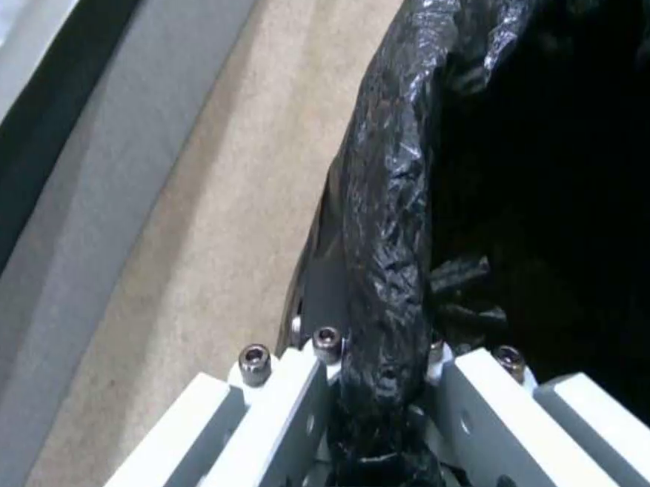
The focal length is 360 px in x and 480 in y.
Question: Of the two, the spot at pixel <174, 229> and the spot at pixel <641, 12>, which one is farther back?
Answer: The spot at pixel <174, 229> sits farther back.

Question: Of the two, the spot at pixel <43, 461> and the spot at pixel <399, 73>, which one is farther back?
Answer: The spot at pixel <43, 461> sits farther back.

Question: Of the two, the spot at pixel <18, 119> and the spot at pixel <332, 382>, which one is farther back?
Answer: The spot at pixel <18, 119> sits farther back.

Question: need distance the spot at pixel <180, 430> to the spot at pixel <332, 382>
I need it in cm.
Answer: 3.8 centimeters or so.

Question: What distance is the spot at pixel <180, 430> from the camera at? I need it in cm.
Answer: Its depth is about 7.5 centimeters.

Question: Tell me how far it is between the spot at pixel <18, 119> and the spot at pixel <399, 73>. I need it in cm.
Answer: roughly 38.9 centimeters

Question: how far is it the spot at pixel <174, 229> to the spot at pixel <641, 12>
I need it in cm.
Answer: Approximately 56.7 centimeters.

